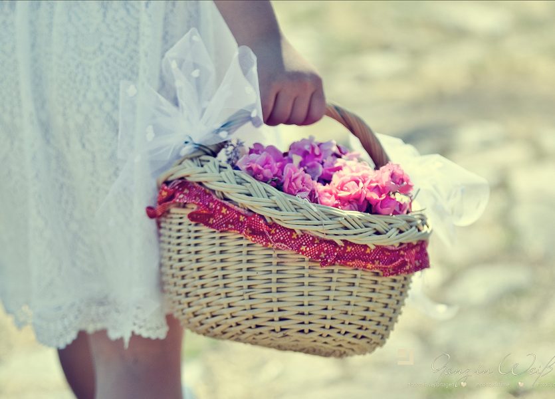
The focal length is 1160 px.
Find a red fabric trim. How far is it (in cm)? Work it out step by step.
Pixel: (286, 235)
Edges: (158, 197), (425, 267)
Span in the image = √((425 - 158)² + (267 - 197)²) = 276 px
Real span ≈ 26.0 cm
Depth = focal length · real span / span in the image = 1160 · 26.0 / 276 = 109.3 cm
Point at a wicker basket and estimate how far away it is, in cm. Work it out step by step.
Pixel: (282, 276)
Edges: (162, 247), (407, 286)
Span in the image = √((407 - 162)² + (286 - 247)²) = 248 px
Real span ≈ 23.7 cm
Depth = focal length · real span / span in the image = 1160 · 23.7 / 248 = 110.9 cm
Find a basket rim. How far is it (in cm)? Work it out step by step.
Pixel: (298, 207)
Edges: (166, 171), (427, 239)
Span in the image = √((427 - 166)² + (239 - 171)²) = 270 px
Real span ≈ 25.2 cm
Depth = focal length · real span / span in the image = 1160 · 25.2 / 270 = 108.3 cm
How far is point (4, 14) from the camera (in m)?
1.211
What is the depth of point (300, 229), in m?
1.081
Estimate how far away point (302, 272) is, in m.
1.101
